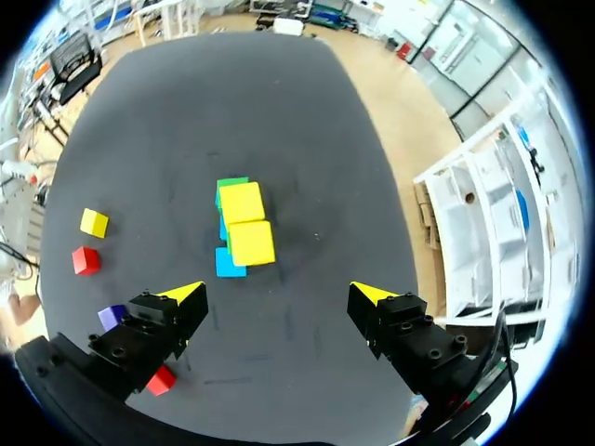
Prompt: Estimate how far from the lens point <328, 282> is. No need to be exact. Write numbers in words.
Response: Twenty-three centimetres

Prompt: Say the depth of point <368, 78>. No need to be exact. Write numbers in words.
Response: One hundred sixty-three centimetres

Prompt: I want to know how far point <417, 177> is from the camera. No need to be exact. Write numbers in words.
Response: One hundred twenty-five centimetres

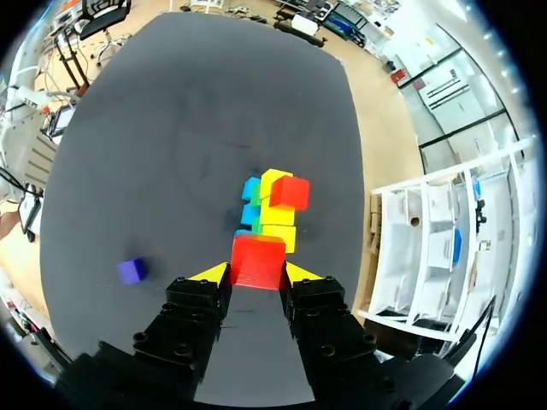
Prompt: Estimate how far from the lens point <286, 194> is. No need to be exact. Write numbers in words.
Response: Seventeen centimetres

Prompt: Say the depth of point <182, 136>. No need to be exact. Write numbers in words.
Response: Twenty-six centimetres

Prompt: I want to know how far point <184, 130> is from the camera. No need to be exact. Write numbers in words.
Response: Twenty-six centimetres

